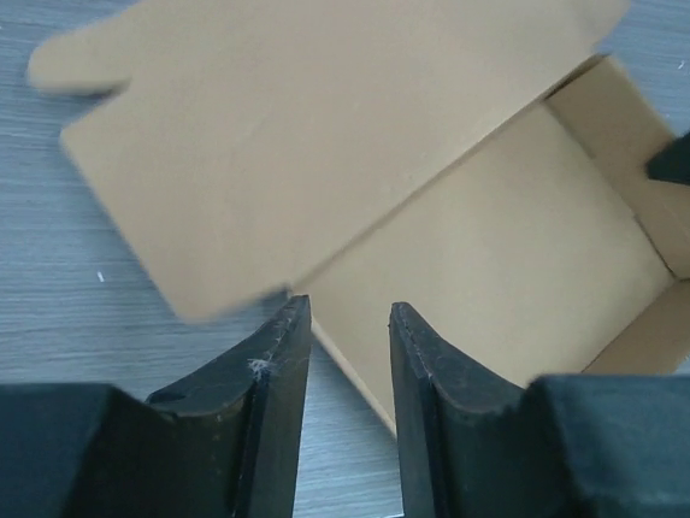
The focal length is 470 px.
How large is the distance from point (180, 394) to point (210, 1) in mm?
323

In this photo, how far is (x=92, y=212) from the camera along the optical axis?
0.317m

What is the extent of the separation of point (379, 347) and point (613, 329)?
0.182m

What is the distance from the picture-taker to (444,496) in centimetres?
6.5

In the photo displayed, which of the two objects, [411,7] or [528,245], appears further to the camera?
[528,245]

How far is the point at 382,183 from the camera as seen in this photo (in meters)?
0.280

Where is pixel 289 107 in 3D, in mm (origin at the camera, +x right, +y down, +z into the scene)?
(-35, -95, 296)

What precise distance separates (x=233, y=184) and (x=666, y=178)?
0.293 m

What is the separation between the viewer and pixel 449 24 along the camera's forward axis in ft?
1.017

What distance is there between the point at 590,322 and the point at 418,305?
136mm

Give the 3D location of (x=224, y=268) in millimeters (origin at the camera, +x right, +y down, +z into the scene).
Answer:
(-69, 5, 272)

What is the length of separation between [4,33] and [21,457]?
405 mm

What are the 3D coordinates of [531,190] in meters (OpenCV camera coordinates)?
(0.142, -0.052, 0.355)

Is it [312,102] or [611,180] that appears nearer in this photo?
[312,102]

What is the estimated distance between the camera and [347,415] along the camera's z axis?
1.079ft

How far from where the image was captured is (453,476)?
0.198 ft

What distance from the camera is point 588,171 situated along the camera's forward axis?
364 millimetres

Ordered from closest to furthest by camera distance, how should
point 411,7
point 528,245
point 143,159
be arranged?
1. point 143,159
2. point 411,7
3. point 528,245

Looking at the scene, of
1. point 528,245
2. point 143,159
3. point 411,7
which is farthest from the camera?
point 528,245

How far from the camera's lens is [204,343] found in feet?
1.039

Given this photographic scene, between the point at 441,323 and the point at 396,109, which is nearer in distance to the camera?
the point at 396,109

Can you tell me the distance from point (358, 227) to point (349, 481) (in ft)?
0.572

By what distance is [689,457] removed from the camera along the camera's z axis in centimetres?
3.2
